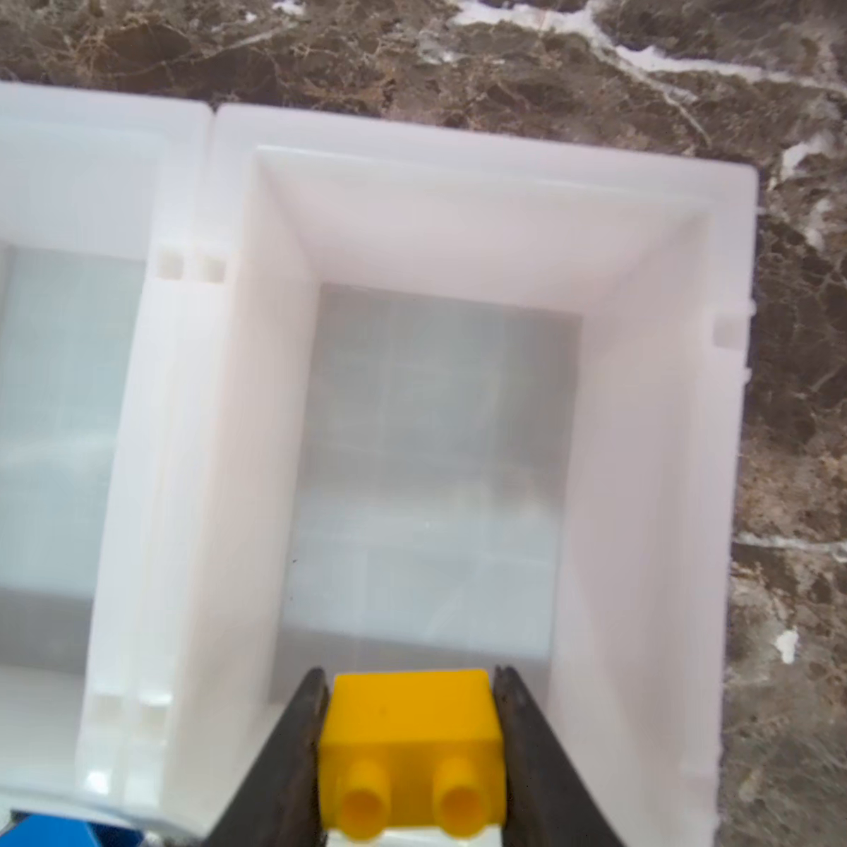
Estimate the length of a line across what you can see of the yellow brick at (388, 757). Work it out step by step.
Real span ≈ 2.8 cm
Edge pixels: (317, 757), (504, 757)
Apparent span = 504 - 317 = 187 px
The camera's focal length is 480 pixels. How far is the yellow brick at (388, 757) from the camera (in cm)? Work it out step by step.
Distance from the camera = focal length · real span / apparent span = 480 · 2.8 / 187 = 7.2 cm
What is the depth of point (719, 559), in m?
0.099
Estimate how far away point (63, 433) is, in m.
0.178
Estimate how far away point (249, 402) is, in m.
0.115
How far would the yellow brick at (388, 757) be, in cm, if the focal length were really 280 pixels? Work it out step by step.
Distance from the camera = focal length · real span / apparent span = 280 · 2.8 / 187 = 4.2 cm
